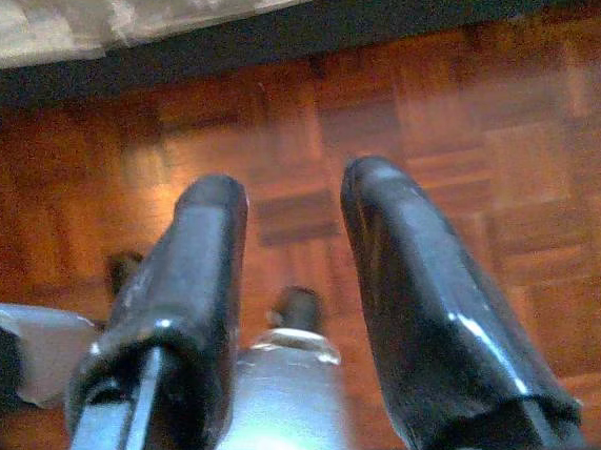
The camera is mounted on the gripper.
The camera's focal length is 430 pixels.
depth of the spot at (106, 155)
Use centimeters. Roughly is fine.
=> 66 cm
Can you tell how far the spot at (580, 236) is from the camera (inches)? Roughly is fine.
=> 28 in
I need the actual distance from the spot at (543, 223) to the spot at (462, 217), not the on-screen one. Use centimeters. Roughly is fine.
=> 14 cm
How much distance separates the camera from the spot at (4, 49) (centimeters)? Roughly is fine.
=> 53 cm
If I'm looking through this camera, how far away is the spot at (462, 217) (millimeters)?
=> 702 mm
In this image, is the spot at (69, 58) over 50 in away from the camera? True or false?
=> False
